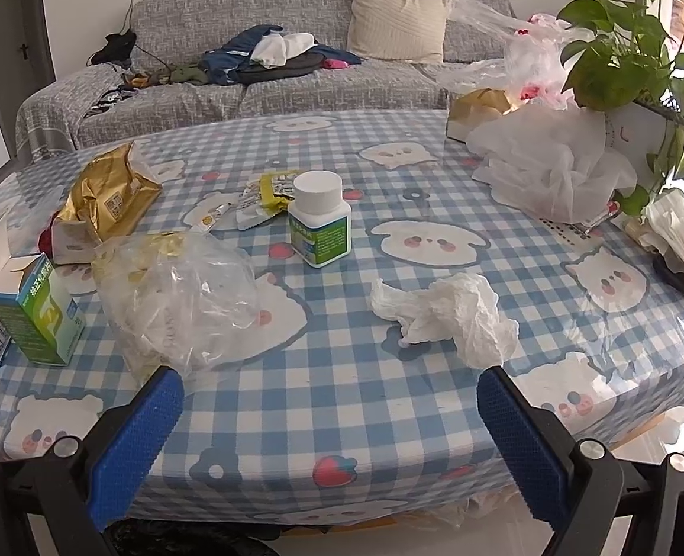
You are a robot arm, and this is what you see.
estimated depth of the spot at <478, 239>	0.328 m
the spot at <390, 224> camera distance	0.345 m
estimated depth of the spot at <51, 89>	0.895 m
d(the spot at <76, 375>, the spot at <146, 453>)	0.201 m
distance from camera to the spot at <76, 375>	0.212 m
